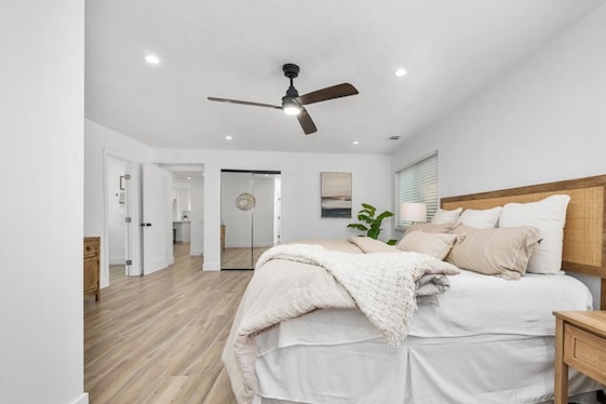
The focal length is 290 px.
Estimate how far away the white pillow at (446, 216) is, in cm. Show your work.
Opposite edges: (430, 221), (462, 208)
Physical span ≈ 35.7 cm
Span in the image = √((462 - 430)² + (221 - 208)²) = 35 px
Depth = focal length · physical span / span in the image = 290 · 35.7 / 35 = 295.8 cm
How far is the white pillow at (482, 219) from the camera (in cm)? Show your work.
Opposite edges: (457, 220), (499, 217)
Physical span ≈ 34.1 cm
Span in the image = √((499 - 457)² + (220 - 217)²) = 42 px
Depth = focal length · physical span / span in the image = 290 · 34.1 / 42 = 235.5 cm
